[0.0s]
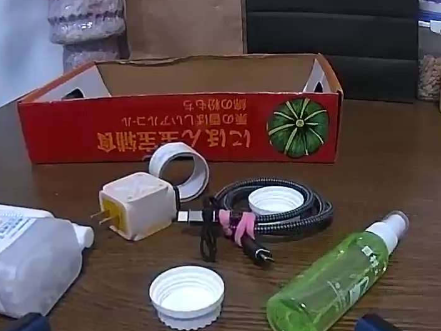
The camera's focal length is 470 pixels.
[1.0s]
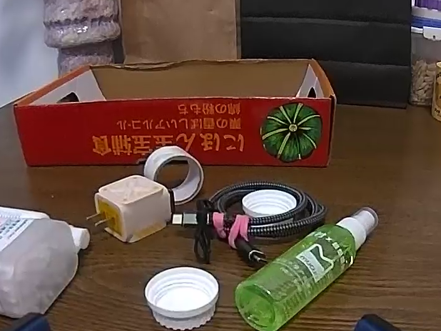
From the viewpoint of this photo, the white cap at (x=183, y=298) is 24.7 cm away.
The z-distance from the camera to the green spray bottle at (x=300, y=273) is 24.1 cm.
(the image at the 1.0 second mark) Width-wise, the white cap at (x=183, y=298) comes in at 4.0 cm.
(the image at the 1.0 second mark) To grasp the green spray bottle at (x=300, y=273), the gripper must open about 3.1 cm.
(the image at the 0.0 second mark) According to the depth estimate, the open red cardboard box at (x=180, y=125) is 43.1 cm from the camera.
